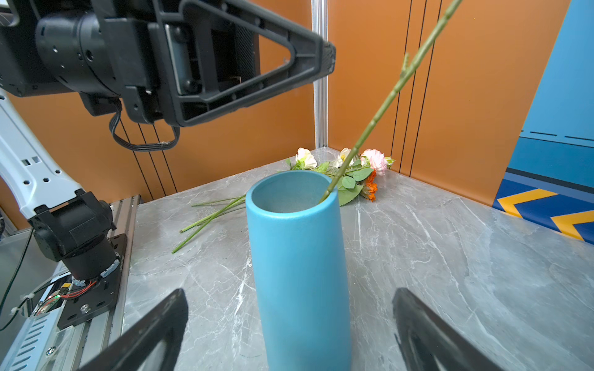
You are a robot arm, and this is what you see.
Which way is the blue vase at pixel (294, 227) from the fingertips, left or right, and how far?
Answer: Right by 4mm
Give the along-axis distance from the fingertip plane to the blue vase.
Answer: 44mm
wrist camera vertical offset from the gripper axis to the blue vase
Answer: Up by 2mm
